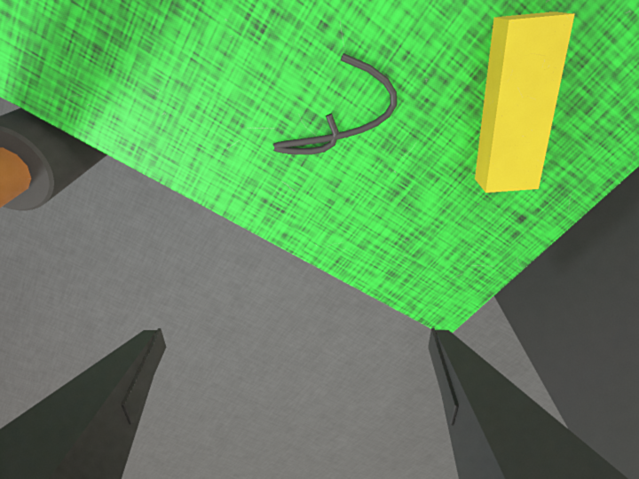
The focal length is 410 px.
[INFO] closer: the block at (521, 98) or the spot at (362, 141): block at (521, 98)
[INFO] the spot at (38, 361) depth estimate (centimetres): 144
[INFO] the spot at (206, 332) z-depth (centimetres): 136
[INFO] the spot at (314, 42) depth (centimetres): 36
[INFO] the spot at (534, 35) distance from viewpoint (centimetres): 33
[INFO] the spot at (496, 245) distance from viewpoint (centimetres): 47
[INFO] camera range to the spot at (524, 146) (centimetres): 38
